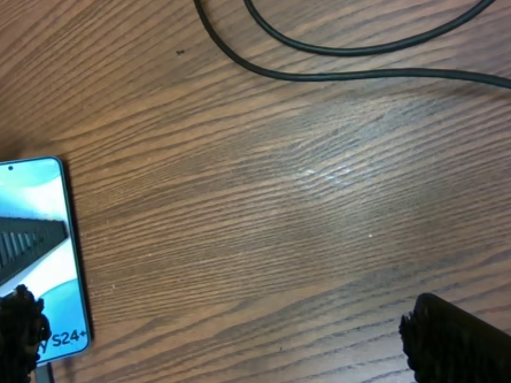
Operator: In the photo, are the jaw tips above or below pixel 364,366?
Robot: The jaw tips appear above pixel 364,366 in the photo.
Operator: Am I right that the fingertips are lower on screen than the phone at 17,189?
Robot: Yes.
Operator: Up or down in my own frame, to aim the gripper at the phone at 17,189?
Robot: You'd move down.
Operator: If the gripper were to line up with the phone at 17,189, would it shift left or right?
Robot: Left, that's it.
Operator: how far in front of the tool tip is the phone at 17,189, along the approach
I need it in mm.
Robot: About 188 mm, forward only.
